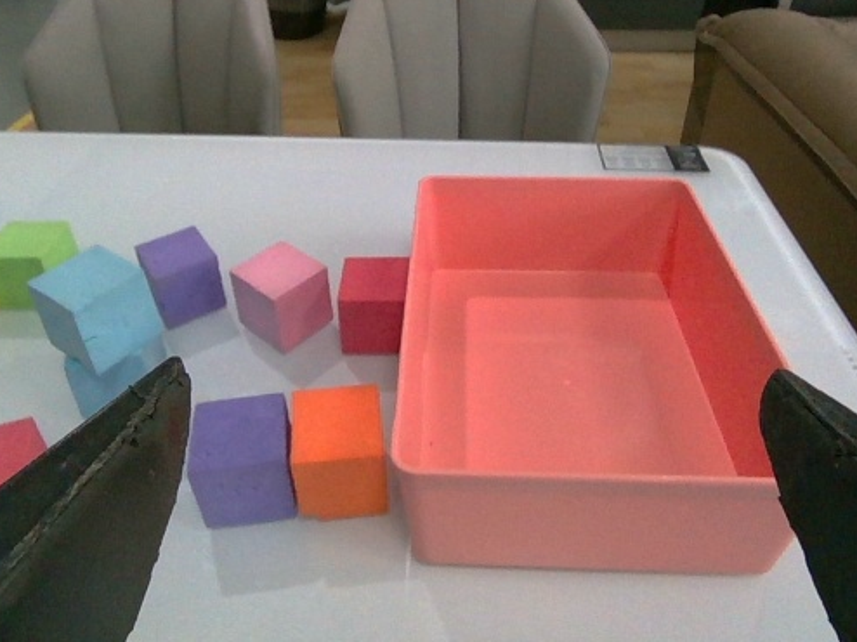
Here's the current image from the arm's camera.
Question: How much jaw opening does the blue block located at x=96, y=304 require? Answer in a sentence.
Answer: The span of the blue block located at x=96, y=304 from edge to edge is 8.1 cm.

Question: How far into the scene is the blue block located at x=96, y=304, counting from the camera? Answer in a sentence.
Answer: Looking through the camera, the blue block located at x=96, y=304 is about 48.7 cm away.

